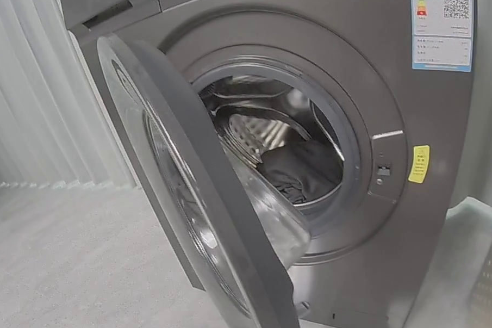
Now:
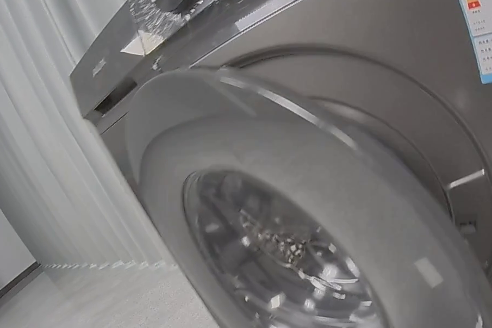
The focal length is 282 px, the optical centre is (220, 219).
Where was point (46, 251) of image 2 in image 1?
out of view
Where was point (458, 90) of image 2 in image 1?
[392, 67]
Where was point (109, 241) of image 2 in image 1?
[53, 160]
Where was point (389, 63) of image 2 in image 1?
[346, 37]
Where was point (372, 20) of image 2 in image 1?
[341, 3]
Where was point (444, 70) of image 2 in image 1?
[384, 51]
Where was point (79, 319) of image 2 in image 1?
[21, 237]
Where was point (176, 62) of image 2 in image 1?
out of view
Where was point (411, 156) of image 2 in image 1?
[348, 108]
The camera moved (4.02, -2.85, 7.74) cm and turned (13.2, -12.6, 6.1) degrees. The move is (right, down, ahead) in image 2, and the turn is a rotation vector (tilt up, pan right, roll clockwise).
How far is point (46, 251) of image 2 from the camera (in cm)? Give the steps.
Match in image 1: out of view, so can't triangulate
Depth by eye ≈ 286.7 cm
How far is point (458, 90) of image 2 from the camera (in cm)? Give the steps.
Match in image 1: (392, 67)
Lens distortion: too large to triangulate
Depth by eye ≈ 17.4 cm
